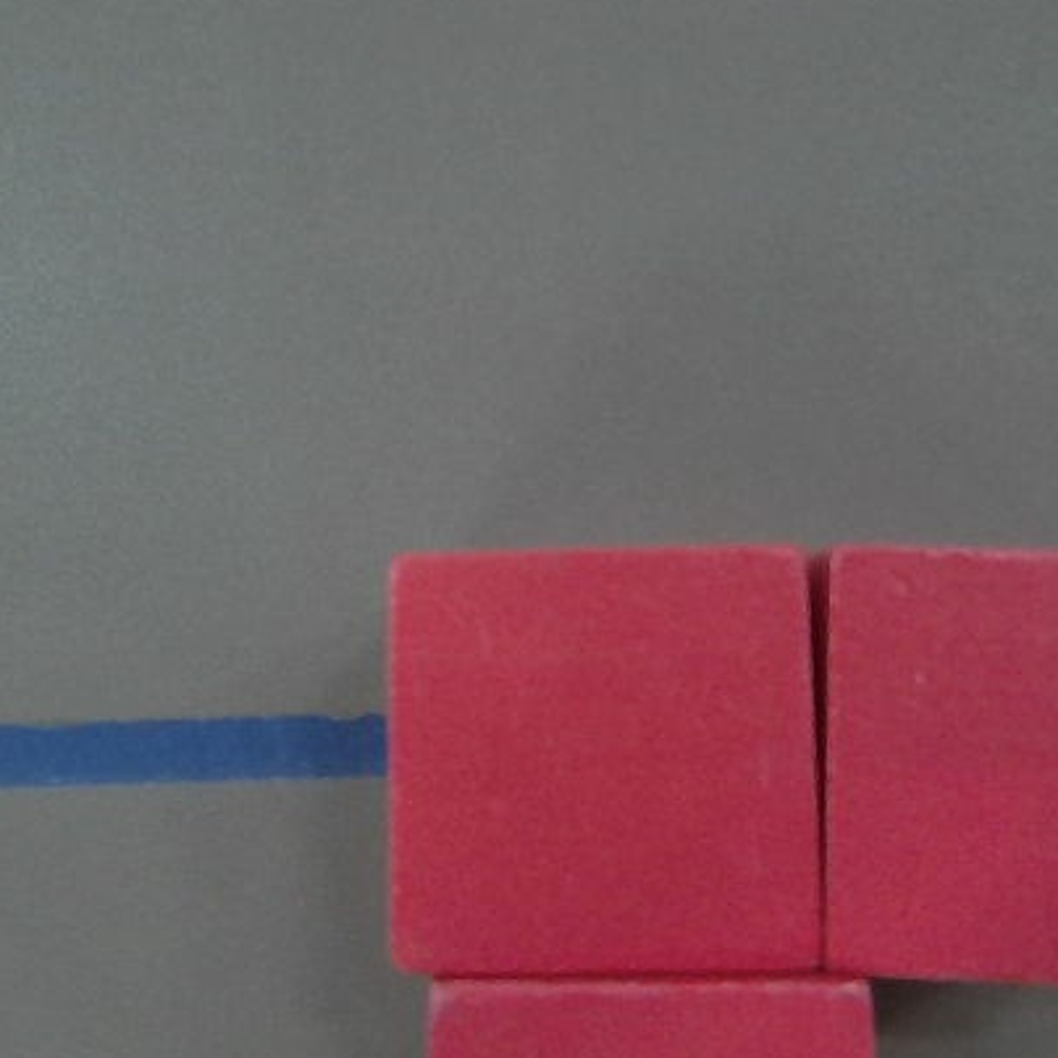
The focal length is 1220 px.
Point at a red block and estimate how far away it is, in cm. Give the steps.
Position in the image: (1046, 715)
Edge pixels: (1042, 980), (1049, 553)
Span in the image = sqrt((1049 - 1042)^2 + (980 - 553)^2) = 427 px
Physical span ≈ 5.0 cm
Depth = focal length * physical span / span in the image = 1220 * 5.0 / 427 = 14.3 cm
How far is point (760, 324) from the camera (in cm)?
19.8
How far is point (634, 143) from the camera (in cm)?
20.2
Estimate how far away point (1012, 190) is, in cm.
20.0
